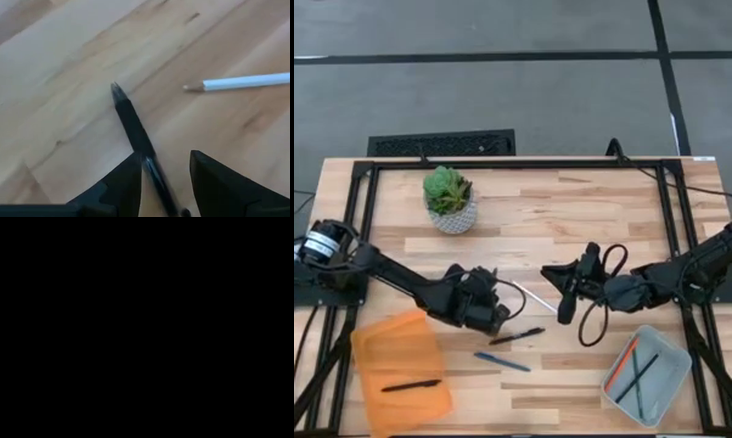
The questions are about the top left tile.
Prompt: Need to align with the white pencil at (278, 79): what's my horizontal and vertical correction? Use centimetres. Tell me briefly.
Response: You'd go 7.8 cm to the right and 3.3 cm up.

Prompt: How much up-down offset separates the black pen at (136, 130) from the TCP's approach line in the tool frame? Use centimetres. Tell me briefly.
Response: Shift 0.5 cm up to line up.

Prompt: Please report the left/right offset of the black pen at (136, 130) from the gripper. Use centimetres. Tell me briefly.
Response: My estimate is 1.5 cm to the left.

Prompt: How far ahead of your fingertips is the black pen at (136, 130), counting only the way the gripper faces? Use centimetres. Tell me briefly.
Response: About 2.6 cm, forward only.

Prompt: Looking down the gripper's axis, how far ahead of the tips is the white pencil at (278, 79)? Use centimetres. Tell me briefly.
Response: Looks like 4.9 cm.

